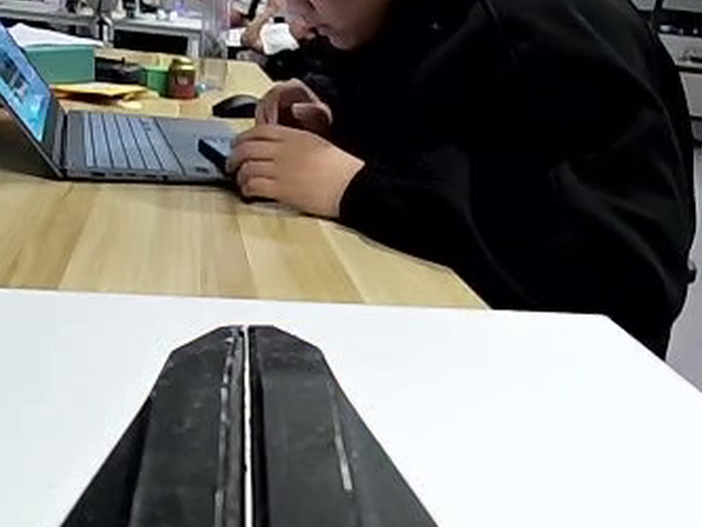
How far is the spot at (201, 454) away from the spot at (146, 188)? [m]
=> It's about 0.659 m.
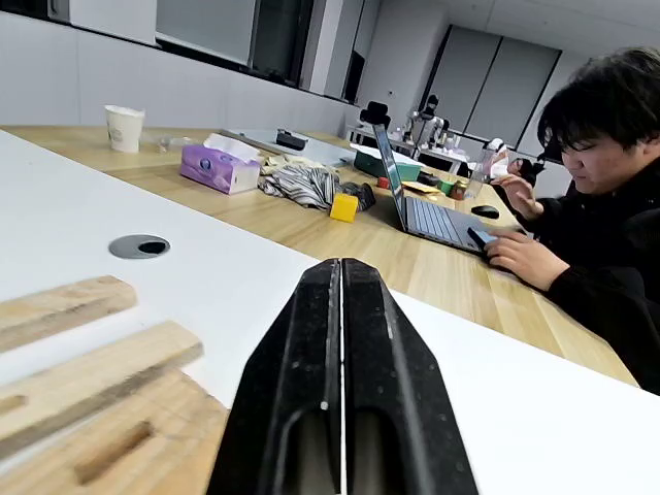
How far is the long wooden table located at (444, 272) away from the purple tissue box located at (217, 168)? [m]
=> It's about 0.466 m.
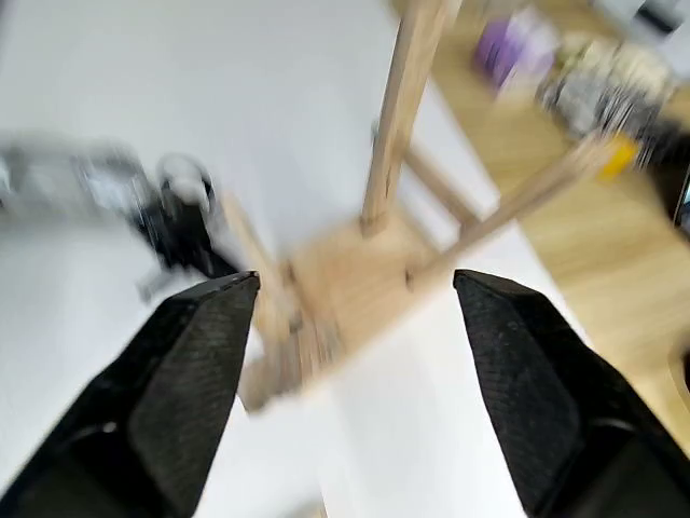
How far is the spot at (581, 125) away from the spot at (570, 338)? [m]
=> It's about 0.730 m.
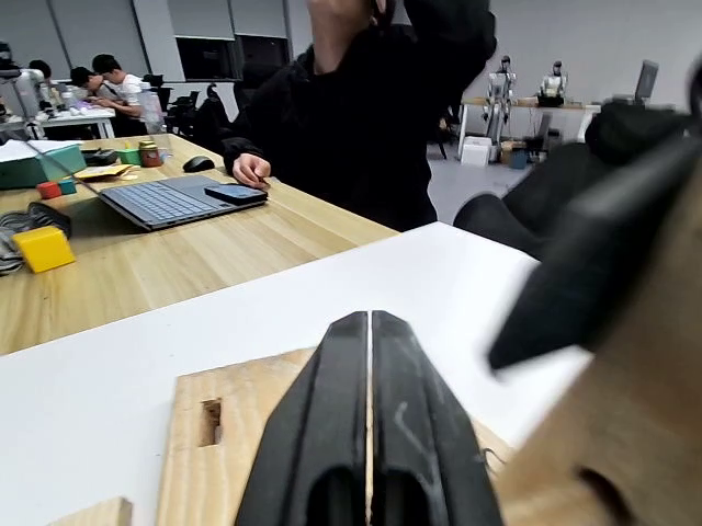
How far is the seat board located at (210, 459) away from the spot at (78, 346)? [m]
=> It's about 0.202 m.
